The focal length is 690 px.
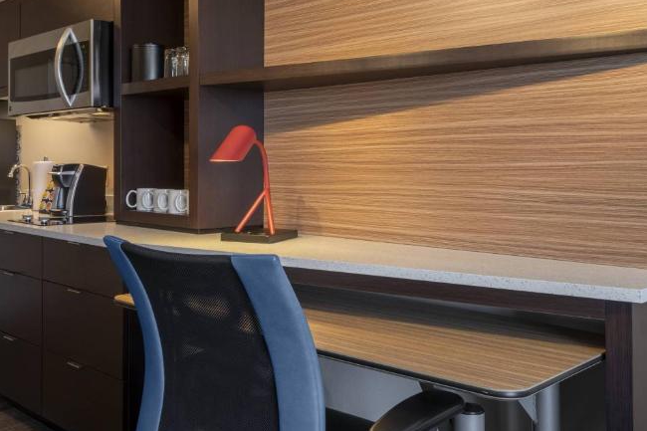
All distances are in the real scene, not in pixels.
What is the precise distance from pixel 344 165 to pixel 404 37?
19.9 inches

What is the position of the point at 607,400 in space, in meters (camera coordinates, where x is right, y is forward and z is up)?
(0.58, 1.51, -0.38)

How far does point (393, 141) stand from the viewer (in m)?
2.41

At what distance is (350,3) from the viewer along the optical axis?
8.21ft

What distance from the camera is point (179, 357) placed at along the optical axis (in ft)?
4.27

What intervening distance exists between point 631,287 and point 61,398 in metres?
2.16

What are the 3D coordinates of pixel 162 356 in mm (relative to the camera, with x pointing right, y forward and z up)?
(-316, 1347, -277)

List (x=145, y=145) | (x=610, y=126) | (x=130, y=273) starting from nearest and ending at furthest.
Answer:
(x=130, y=273) < (x=610, y=126) < (x=145, y=145)

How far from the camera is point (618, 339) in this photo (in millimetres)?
1499

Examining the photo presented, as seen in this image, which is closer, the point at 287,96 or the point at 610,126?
the point at 610,126

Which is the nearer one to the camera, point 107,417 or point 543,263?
point 543,263

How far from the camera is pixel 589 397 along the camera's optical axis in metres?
2.00

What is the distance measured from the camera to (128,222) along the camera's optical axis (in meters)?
2.96

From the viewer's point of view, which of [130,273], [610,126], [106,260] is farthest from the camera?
[106,260]

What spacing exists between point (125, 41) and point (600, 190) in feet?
6.41

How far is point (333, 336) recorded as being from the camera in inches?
65.7

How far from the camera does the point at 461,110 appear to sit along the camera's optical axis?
223cm

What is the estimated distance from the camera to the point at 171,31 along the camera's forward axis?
3.06m

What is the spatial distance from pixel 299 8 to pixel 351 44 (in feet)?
1.05

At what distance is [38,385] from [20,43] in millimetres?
1660

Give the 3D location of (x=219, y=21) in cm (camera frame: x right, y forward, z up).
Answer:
(-40, 260, 74)

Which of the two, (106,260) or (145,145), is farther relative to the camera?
(145,145)

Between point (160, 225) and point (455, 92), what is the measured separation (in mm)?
1290
